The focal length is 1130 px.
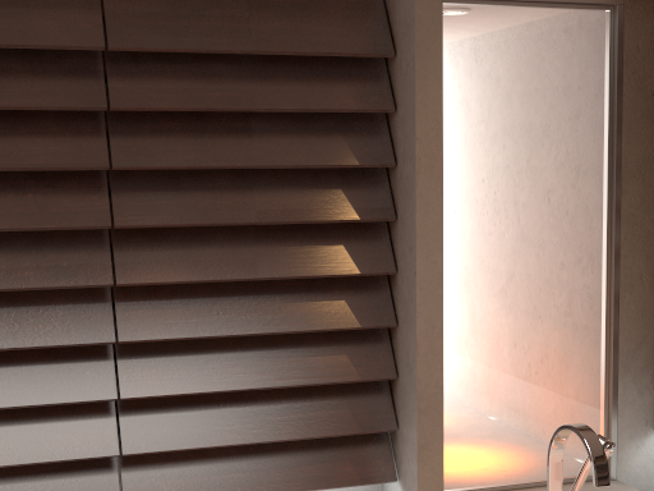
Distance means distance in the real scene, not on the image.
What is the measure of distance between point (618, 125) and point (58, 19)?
89.0 inches

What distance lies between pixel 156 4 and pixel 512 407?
2116 mm

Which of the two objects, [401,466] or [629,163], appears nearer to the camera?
[401,466]

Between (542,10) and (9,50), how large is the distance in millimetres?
2060

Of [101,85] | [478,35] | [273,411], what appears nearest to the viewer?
[101,85]

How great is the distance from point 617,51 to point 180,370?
2.19 metres

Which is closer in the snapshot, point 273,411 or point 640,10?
point 273,411

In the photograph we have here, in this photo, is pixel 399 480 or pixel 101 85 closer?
pixel 101 85

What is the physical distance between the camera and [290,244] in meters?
3.95

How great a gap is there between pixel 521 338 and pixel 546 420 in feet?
1.21

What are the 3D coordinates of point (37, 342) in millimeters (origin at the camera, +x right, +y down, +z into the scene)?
(-926, 311, 3671)

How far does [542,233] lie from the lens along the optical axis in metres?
4.57

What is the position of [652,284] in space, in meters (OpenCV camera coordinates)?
(1.37, 0.16, 4.70)

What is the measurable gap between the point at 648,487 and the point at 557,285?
0.99m

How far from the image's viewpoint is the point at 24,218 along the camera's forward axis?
12.0 feet

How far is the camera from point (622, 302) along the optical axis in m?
4.67

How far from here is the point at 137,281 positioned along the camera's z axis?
3746 millimetres

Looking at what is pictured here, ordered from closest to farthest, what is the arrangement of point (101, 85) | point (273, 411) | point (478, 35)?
point (101, 85) → point (273, 411) → point (478, 35)

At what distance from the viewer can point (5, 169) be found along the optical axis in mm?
3612

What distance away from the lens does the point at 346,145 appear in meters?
3.96

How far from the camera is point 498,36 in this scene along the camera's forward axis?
446 centimetres

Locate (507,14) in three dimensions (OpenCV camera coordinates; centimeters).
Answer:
(71, -90, 446)

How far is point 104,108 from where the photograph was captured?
12.1 feet
